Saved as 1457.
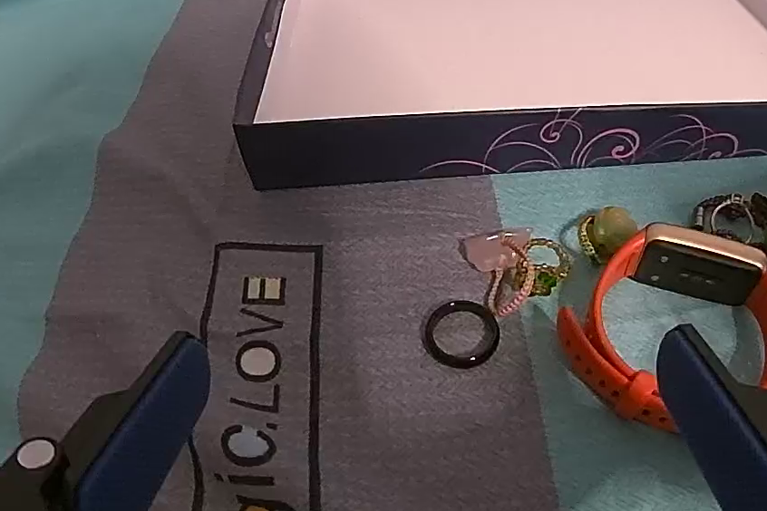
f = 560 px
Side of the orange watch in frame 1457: right.
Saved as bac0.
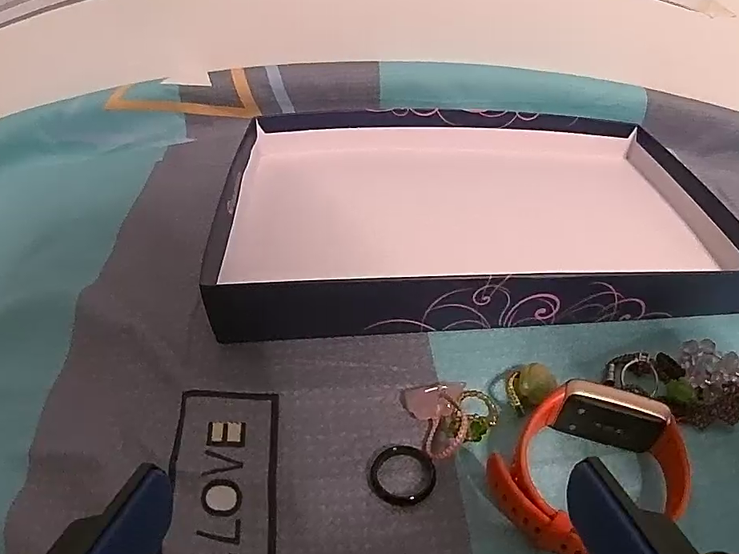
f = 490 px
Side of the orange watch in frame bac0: right.
